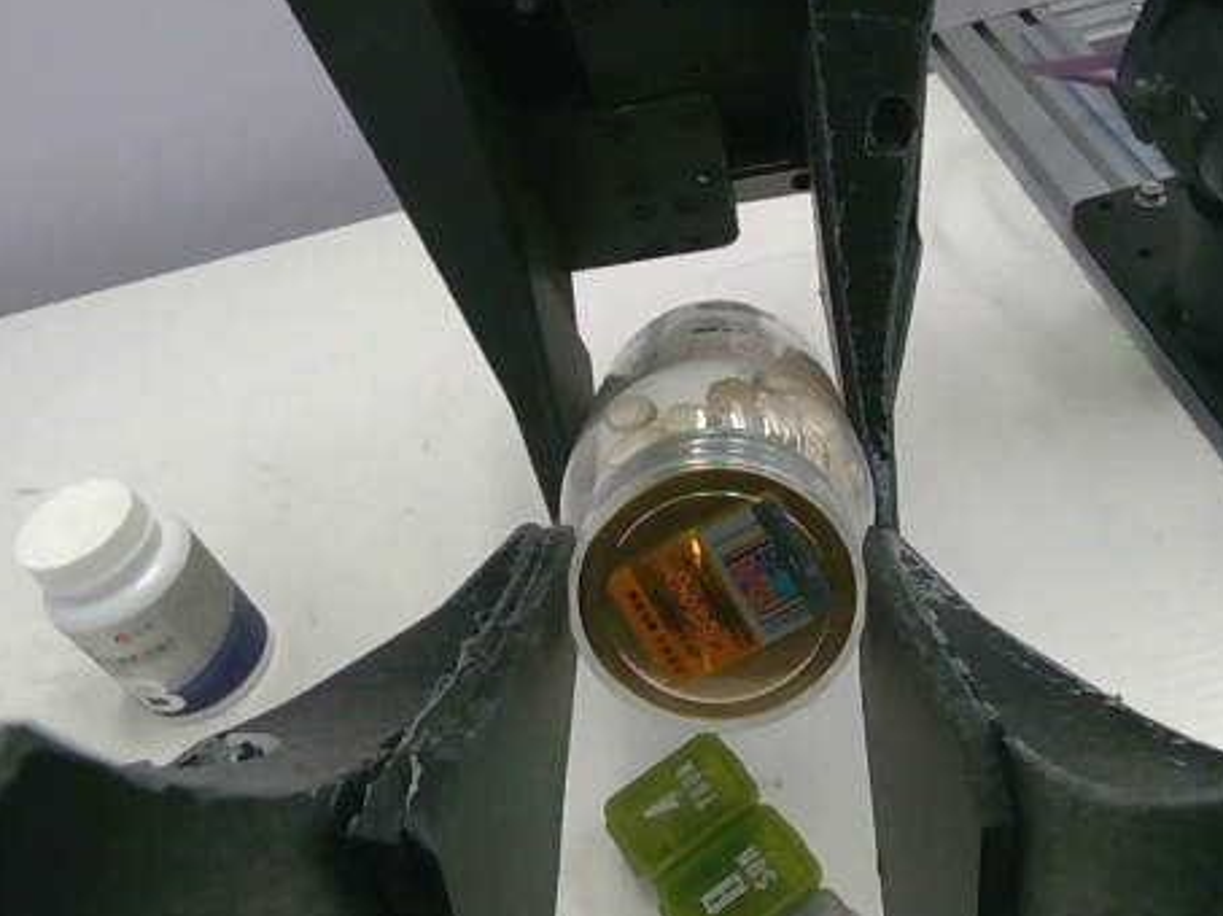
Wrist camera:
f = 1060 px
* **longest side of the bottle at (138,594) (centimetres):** 9.4
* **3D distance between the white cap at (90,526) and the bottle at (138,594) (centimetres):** 2.6
